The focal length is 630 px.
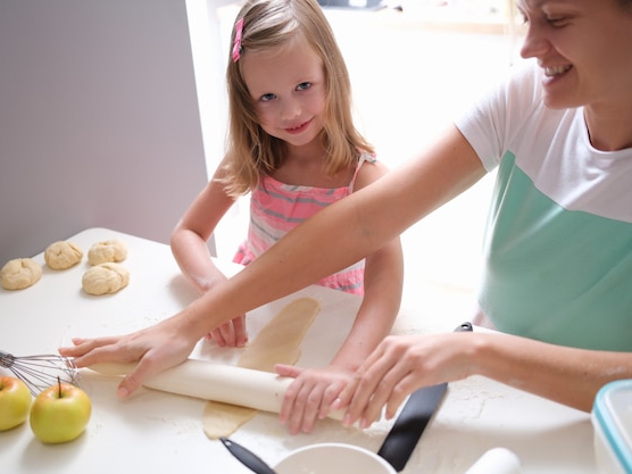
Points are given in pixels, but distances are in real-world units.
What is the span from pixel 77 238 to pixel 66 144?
8.5 inches

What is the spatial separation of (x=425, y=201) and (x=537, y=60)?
28 cm

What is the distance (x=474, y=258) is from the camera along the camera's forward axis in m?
2.67

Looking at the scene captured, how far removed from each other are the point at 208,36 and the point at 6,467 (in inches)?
82.6

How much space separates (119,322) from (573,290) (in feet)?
2.57

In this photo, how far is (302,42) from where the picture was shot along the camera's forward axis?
121 cm

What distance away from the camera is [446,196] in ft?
3.56

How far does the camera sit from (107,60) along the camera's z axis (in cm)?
149

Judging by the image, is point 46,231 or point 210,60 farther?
point 210,60

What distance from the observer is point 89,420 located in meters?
0.89

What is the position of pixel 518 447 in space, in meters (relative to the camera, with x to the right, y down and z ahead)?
(0.26, 0.27, 0.80)

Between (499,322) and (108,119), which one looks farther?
(108,119)

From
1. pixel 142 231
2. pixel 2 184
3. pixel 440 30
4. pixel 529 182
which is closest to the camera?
pixel 529 182

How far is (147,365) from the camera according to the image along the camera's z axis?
0.93m

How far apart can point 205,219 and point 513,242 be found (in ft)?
2.15

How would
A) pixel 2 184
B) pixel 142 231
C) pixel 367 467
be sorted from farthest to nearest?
pixel 142 231 → pixel 2 184 → pixel 367 467

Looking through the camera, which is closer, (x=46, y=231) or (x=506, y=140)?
(x=506, y=140)

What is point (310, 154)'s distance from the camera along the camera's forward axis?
1.41m

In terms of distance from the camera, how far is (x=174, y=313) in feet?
3.71

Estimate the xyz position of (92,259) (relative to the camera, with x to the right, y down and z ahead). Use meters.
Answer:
(-0.46, 0.05, 1.30)

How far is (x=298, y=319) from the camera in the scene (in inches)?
42.3

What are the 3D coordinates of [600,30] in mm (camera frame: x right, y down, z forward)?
(370, -269, 818)

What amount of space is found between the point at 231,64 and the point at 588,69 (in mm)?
688
